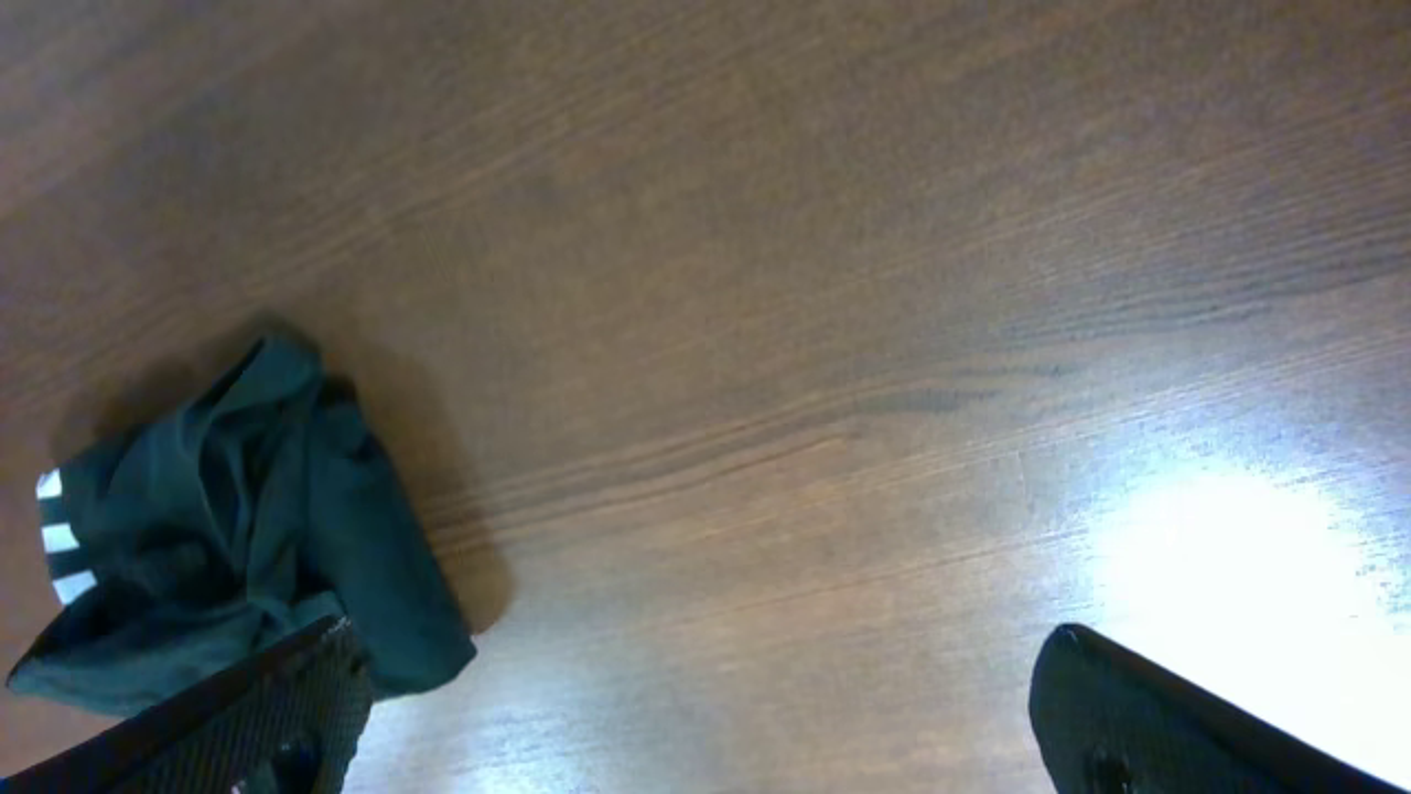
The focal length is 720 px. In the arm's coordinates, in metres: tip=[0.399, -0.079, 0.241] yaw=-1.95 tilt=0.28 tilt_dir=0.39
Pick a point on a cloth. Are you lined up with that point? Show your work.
Cloth: at (232, 530)
Where the gripper would land: (807, 349)
Gap right in the picture ≈ -0.295 m
Gap up in the picture ≈ -0.102 m
Picture right, in the arm's axes = (cos(yaw), sin(yaw)) = (cos(-1.95), sin(-1.95)) = (-0.370, -0.929)
Picture up, in the arm's axes = (-sin(yaw), cos(yaw)) = (0.929, -0.370)
Move = gap right · picture right + gap up · picture up = -0.295 · (-0.370, -0.929) + (-0.102) · (0.929, -0.370) = (0.014, 0.312) m
Goal = tip + move = (0.399, -0.079) + (0.014, 0.312) = (0.413, 0.233) m
Length of the move = √(0.014² + 0.312²) = 0.312 m
Lined up (within 0.02 m)? 0.312 ≥ 0.02, so no
